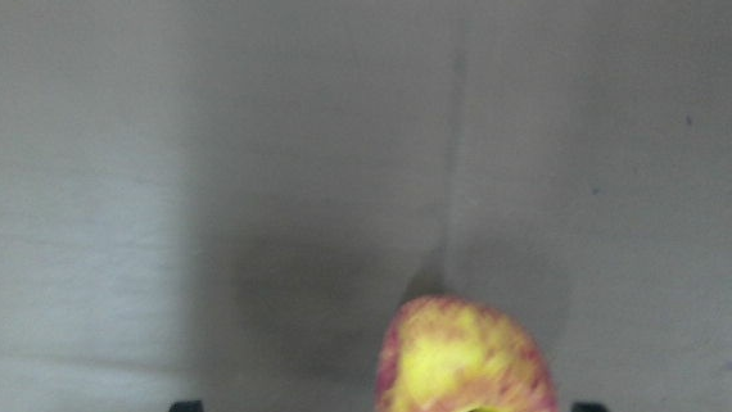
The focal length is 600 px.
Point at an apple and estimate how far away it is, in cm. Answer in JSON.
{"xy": [465, 393], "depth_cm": 22.3}
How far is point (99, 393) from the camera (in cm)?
29.2
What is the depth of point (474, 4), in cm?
26.2
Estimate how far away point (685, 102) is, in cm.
26.9
